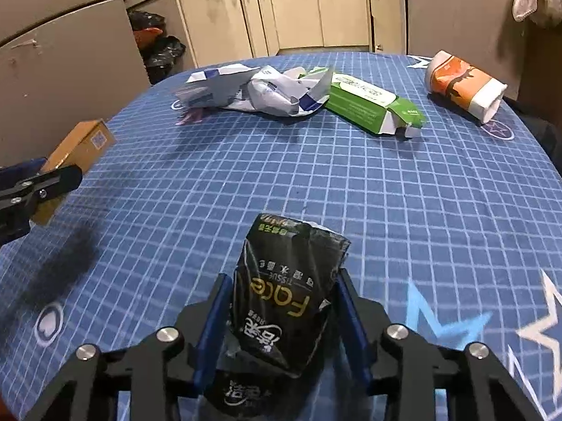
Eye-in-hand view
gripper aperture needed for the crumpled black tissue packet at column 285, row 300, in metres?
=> Probably around 0.041 m.
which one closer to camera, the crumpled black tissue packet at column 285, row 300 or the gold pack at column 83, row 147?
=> I'd say the crumpled black tissue packet.
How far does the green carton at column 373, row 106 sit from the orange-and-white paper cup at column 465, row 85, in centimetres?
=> About 11.2 cm apart.
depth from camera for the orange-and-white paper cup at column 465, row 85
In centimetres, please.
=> Roughly 21.7 cm.
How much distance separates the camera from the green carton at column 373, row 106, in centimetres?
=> I'd say 21.8 cm.
